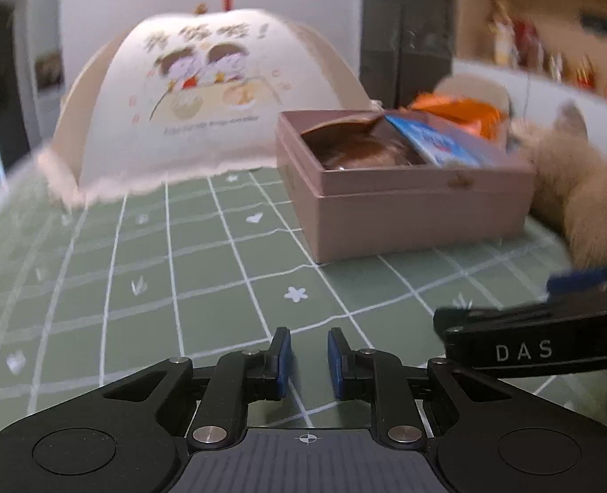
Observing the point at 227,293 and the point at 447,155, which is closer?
the point at 227,293

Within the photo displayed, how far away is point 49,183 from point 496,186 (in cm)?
59.0

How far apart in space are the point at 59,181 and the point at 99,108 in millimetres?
141

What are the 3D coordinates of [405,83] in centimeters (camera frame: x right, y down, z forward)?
(54.5, -88.5, 157.3)

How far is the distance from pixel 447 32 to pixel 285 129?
1422mm

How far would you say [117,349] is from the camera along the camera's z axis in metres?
0.163

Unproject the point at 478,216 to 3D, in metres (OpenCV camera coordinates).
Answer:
(0.142, -0.025, 0.242)

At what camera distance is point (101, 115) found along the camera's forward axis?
34.7 centimetres

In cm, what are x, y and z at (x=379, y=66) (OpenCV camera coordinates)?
(45.1, -107.7, 173.5)

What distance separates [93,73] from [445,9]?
4.794 ft

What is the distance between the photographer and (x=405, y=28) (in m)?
1.425

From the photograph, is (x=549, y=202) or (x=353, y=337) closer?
(x=353, y=337)

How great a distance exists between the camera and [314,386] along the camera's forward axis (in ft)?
0.491

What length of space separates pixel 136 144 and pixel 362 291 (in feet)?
1.082

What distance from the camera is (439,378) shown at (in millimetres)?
80

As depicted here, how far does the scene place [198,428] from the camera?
60mm

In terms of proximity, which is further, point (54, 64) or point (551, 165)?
point (54, 64)

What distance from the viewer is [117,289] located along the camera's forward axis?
20.6 cm

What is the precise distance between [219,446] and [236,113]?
403 mm

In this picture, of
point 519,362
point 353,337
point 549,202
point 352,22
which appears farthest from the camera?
point 352,22

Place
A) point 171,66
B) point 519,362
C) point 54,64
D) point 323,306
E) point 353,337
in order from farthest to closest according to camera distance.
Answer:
1. point 54,64
2. point 171,66
3. point 323,306
4. point 353,337
5. point 519,362

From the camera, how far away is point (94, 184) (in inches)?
13.75

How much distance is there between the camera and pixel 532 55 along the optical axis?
37.90 inches
